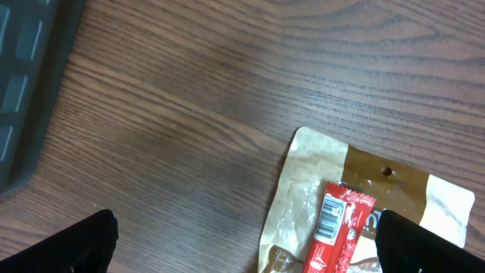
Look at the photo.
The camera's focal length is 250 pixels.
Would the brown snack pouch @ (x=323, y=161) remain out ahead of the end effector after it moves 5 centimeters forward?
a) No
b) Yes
b
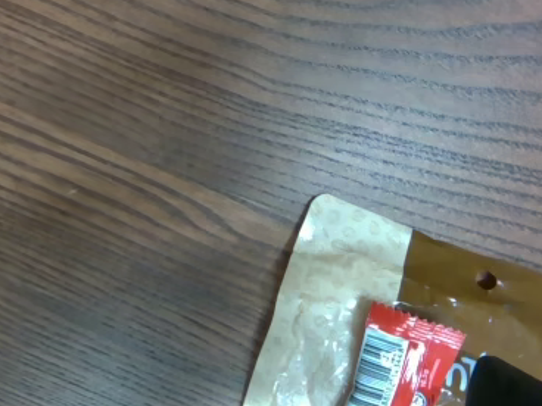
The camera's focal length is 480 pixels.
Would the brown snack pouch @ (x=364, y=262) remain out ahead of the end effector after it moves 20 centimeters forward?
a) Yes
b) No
b
